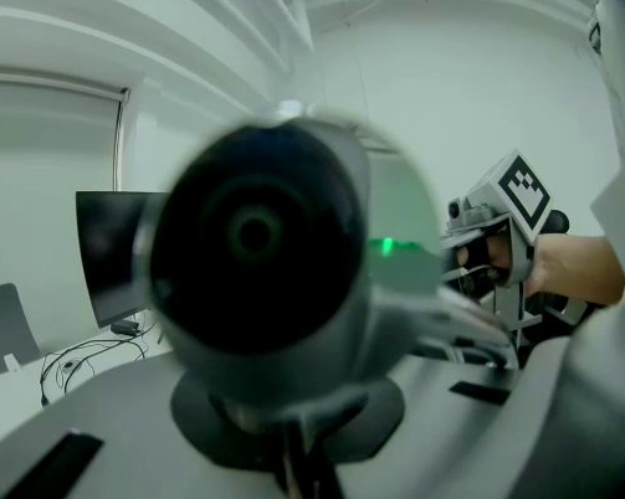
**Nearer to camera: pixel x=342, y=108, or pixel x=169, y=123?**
Pixel x=169, y=123.

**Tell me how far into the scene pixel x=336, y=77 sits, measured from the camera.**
115.7cm.

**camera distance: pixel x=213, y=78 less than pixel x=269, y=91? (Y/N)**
Y.

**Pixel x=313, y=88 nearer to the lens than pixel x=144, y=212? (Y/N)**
N.

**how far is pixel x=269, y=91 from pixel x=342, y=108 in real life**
58.2cm.

